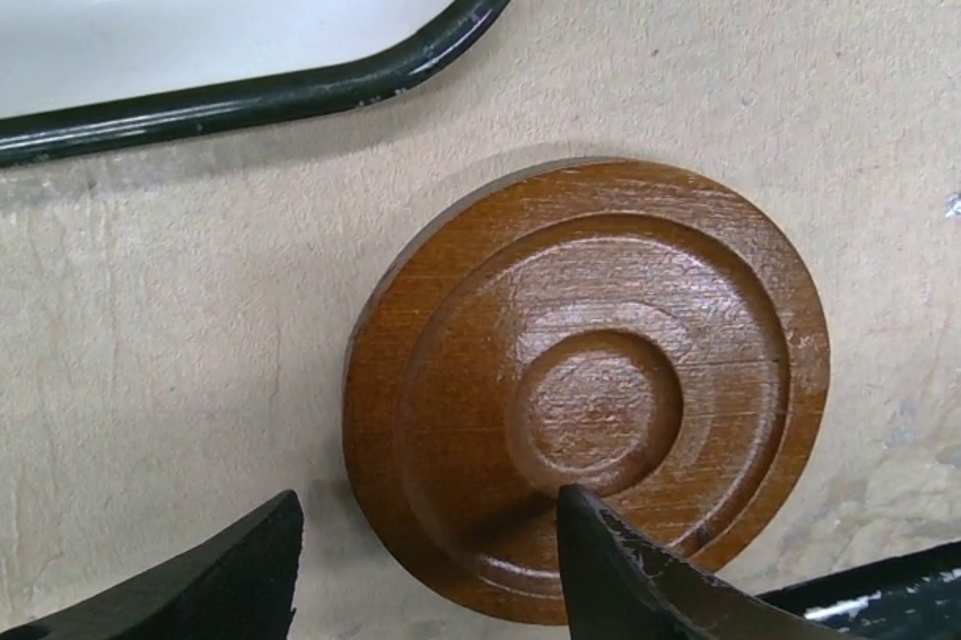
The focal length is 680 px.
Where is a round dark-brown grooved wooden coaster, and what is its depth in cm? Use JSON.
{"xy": [590, 346], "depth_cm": 14.8}
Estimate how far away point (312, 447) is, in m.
0.152
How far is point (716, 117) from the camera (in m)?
0.140
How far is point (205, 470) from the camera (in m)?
0.150
